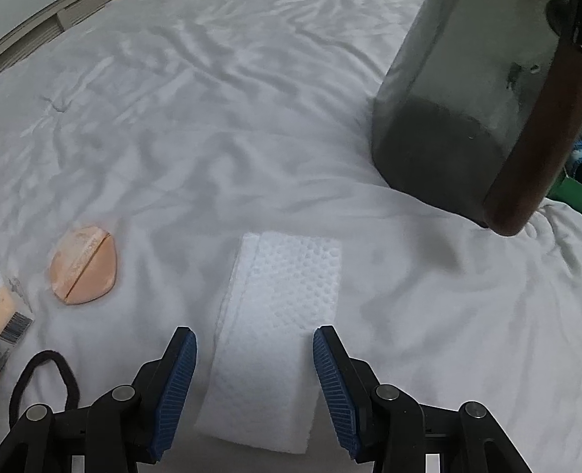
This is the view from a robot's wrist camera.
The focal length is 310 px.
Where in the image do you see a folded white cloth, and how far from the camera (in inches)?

column 274, row 314, 5.4 inches

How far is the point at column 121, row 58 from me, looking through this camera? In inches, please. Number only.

11.6

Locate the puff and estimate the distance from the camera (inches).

column 83, row 269, 6.2 inches

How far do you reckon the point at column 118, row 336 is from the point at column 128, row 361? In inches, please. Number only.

0.6

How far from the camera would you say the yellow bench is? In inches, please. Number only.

Not found.

